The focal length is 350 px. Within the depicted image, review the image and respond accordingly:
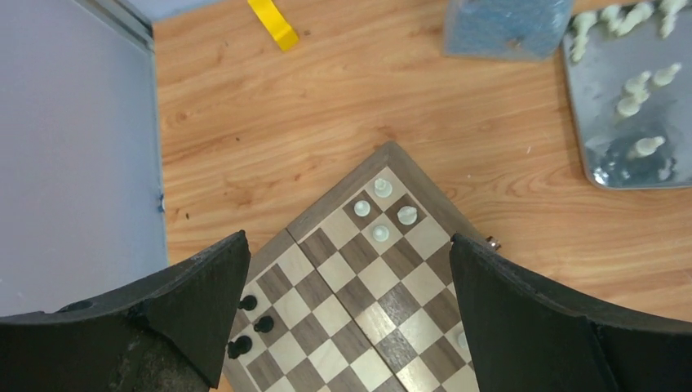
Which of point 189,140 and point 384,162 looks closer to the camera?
point 384,162

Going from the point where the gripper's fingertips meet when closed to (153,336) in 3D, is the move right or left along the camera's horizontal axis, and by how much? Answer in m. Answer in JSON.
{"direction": "left", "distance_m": 0.042}

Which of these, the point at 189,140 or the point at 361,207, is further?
the point at 189,140

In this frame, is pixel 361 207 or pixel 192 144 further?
pixel 192 144

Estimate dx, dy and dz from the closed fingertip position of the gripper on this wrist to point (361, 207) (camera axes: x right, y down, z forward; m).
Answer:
(0.010, -0.010, 0.200)

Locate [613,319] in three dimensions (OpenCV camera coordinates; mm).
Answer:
(49, 23, 66)

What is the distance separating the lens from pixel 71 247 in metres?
0.346

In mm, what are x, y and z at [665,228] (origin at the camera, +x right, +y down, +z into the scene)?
(285, 26, 317)

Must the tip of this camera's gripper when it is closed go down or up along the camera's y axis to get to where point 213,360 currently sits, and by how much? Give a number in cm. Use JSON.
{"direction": "down", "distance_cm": 3.4}

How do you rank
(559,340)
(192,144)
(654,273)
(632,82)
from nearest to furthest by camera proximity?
(559,340), (654,273), (632,82), (192,144)

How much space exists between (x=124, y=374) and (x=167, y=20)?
0.549 metres

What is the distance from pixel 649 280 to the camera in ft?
1.027

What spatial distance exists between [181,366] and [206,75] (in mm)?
443

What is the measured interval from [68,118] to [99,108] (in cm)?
4.9

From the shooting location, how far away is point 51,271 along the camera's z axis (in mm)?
322

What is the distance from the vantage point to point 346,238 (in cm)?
35.3

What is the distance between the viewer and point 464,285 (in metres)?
0.130

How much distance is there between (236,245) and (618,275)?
34.6 cm

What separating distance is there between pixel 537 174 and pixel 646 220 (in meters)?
0.102

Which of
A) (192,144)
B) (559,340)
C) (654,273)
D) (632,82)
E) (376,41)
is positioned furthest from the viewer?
(192,144)

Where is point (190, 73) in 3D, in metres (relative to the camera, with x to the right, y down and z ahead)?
(-0.213, -0.167, 0.462)

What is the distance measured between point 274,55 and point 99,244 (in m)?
0.295

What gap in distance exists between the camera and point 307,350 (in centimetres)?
34.3

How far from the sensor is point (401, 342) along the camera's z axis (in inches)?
12.82

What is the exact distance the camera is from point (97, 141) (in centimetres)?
40.1

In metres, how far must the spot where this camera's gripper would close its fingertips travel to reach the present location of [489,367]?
0.069

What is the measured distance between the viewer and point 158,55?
0.479m
